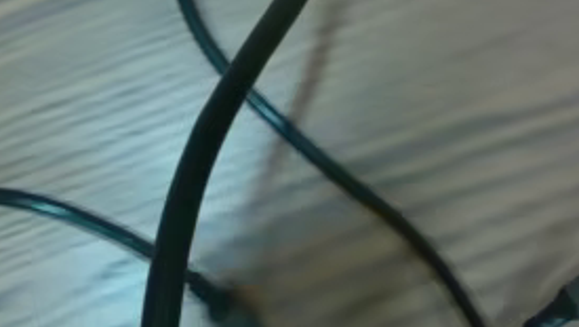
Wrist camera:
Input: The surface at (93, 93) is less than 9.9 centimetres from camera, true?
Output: no
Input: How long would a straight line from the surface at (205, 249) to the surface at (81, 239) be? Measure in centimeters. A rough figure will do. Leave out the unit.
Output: 4
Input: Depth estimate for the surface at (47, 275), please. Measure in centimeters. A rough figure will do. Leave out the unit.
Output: 22
